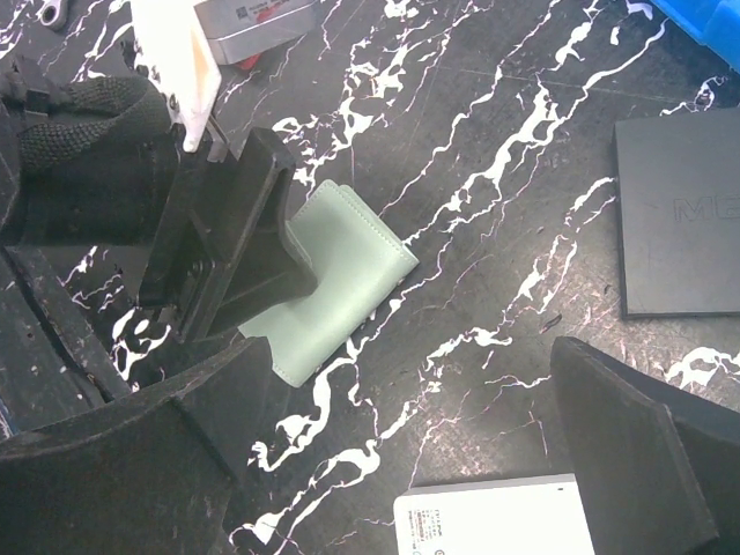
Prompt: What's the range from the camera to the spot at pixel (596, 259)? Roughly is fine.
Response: Roughly 26 cm.

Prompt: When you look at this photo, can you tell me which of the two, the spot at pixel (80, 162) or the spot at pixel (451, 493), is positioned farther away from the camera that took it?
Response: The spot at pixel (451, 493).

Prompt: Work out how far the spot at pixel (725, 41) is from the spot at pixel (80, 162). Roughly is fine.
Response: Roughly 28 cm.

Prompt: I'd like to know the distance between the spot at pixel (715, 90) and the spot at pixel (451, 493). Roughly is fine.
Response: Roughly 25 cm.

